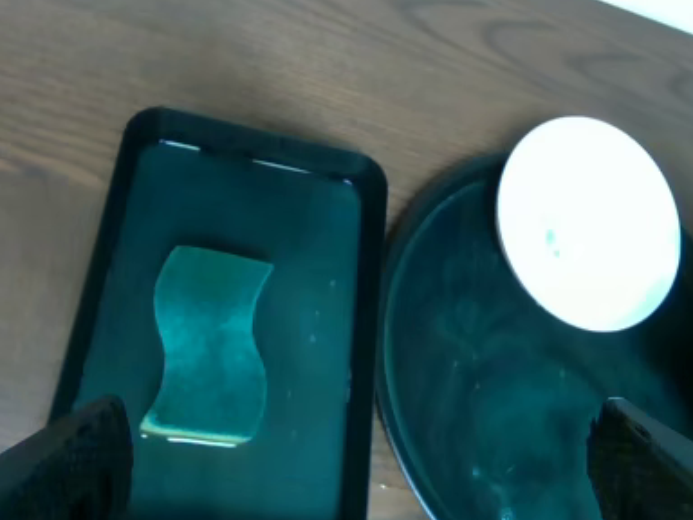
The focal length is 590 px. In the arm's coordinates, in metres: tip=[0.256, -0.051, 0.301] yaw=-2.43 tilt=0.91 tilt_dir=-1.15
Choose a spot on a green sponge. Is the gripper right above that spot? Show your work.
Green sponge: at (206, 410)
Where the gripper would land: (188, 461)
Error right in the picture ≈ 0.004 m
Error up in the picture ≈ 0.028 m
Picture right, in the arm's axes = (cos(yaw), sin(yaw)) = (cos(-2.43), sin(-2.43)) = (-0.757, -0.653)
Picture up, in the arm's axes = (-sin(yaw), cos(yaw)) = (0.653, -0.757)
Move = error right × picture right + error up × picture up = 0.004 × (-0.757, -0.653) + 0.028 × (0.653, -0.757) = (0.015, -0.024) m
Target = tip + move = (0.256, -0.051) + (0.015, -0.024) = (0.271, -0.075) m
Distance to move = √(0.015² + (-0.024)²) = 0.028 m
Lined up (within 0.02 m)? 0.028 ≥ 0.02, so no
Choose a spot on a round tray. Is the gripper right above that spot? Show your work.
Round tray: at (498, 378)
Where the gripper would land: (188, 461)
Error right in the picture ≈ 0.223 m
Error up in the picture ≈ 0.063 m
Picture right, in the arm's axes = (cos(yaw), sin(yaw)) = (cos(-2.43), sin(-2.43)) = (-0.757, -0.653)
Picture up, in the arm's axes = (-sin(yaw), cos(yaw)) = (0.653, -0.757)
Move = error right × picture right + error up × picture up = 0.223 × (-0.757, -0.653) + 0.063 × (0.653, -0.757) = (-0.128, -0.193) m
Target = tip + move = (0.256, -0.051) + (-0.128, -0.193) = (0.128, -0.244) m
Distance to move = √((-0.128)² + (-0.193)²) = 0.232 m
Lined up (within 0.02 m)? 0.232 ≥ 0.02, so no
